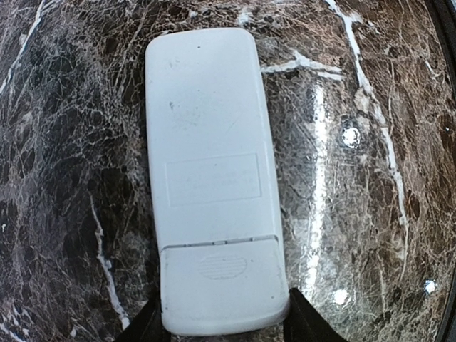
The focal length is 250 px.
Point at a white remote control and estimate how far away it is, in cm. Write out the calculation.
Position in the image: (214, 178)
Edges: (152, 187), (276, 176)
Apparent size = √((276 - 152)² + (187 - 176)²) = 124 px
True size ≈ 5.2 cm
Distance = focal length · true size / apparent size = 250 · 5.2 / 124 = 10.5 cm
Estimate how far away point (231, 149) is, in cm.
10.0
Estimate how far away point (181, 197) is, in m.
0.10
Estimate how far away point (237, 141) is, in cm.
10.0
